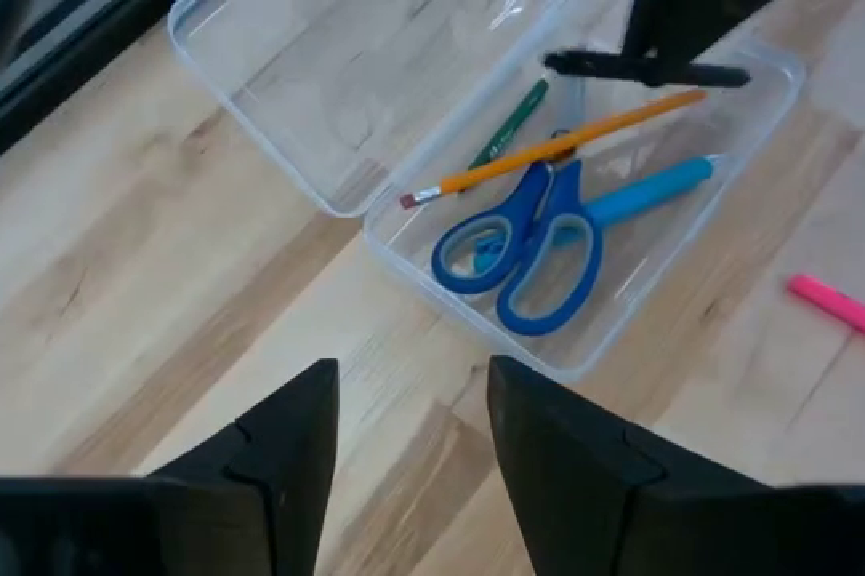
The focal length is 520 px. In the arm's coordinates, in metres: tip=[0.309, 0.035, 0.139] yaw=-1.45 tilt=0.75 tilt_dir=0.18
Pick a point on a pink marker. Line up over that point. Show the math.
Pink marker: at (830, 301)
Going straight down, the gripper lands at: (411, 453)
Gap right in the image ~ 0.201 m
Gap up in the image ~ 0.064 m
Image right, in the arm's axes = (cos(yaw), sin(yaw)) = (cos(-1.45), sin(-1.45)) = (0.121, -0.993)
Image up, in the arm's axes = (-sin(yaw), cos(yaw)) = (0.993, 0.121)
Move = gap right * image right + gap up * image up = 0.201 * (0.121, -0.993) + 0.064 * (0.993, 0.121) = (0.088, -0.192) m
Target = tip + move = (0.309, 0.035) + (0.088, -0.192) = (0.397, -0.157) m
Distance to move = sqrt(0.088**2 + (-0.192)**2) = 0.211 m
Lined up before the move (within 0.02 m)? 0.211 >= 0.02, so no
